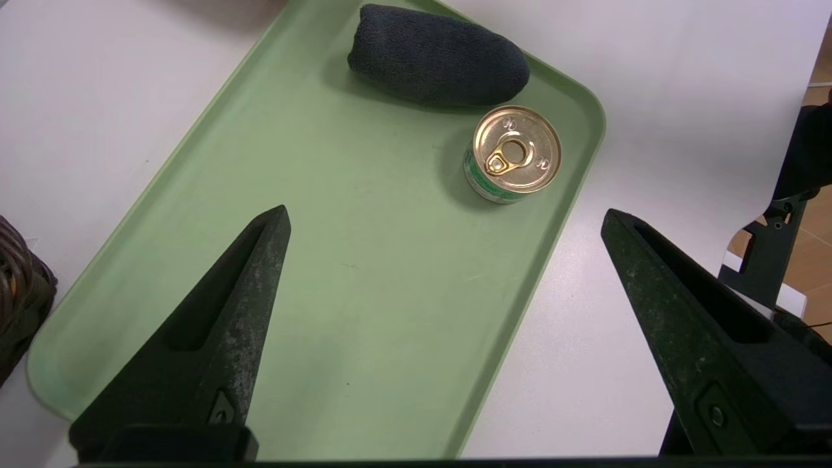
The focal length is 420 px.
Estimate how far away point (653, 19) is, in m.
0.385
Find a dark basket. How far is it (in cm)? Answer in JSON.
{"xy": [27, 278], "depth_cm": 18.5}
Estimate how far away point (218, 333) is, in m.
0.077
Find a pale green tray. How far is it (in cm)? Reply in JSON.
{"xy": [417, 259], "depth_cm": 30.6}
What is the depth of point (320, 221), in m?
0.302
